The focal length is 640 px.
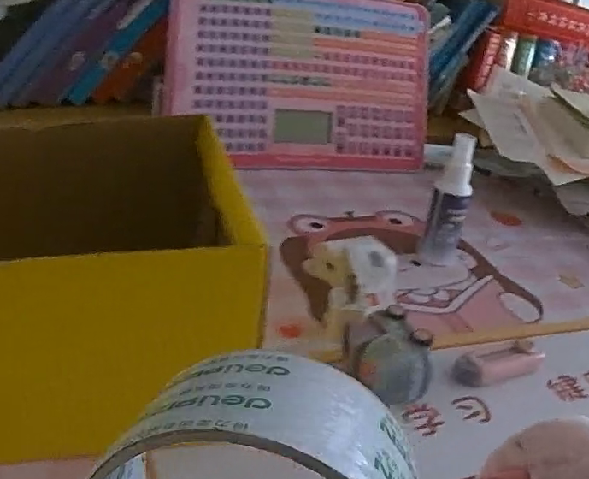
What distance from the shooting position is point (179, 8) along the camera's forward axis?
67.3 centimetres

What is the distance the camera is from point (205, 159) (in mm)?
434

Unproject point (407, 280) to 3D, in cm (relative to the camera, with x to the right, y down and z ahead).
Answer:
(9.4, 3.4, 52.9)

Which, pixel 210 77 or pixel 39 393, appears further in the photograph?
pixel 210 77

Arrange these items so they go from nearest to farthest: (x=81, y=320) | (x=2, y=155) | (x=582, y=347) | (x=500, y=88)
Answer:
(x=81, y=320) → (x=2, y=155) → (x=582, y=347) → (x=500, y=88)

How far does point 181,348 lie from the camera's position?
0.971ft

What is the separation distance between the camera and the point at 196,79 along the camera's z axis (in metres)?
0.685

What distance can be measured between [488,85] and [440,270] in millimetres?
426

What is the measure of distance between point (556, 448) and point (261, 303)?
0.502 feet

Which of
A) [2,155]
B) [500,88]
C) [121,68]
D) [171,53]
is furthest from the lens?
[500,88]

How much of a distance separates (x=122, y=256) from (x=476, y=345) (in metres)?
0.288

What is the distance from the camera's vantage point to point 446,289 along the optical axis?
521 millimetres

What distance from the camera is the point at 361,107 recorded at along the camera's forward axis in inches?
29.47

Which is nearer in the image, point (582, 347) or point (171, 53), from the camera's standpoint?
point (582, 347)

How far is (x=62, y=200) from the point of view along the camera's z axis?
45.3cm

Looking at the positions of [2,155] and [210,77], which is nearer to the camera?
[2,155]

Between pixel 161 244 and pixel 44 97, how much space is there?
0.347 m

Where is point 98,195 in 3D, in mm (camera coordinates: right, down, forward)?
(-145, -36, 460)

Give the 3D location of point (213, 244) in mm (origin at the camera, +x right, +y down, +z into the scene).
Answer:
(-51, 2, 402)

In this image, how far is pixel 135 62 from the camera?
729 millimetres

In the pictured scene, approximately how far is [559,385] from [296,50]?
1.572 feet

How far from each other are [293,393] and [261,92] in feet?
2.027

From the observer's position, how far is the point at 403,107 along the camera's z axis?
0.765m
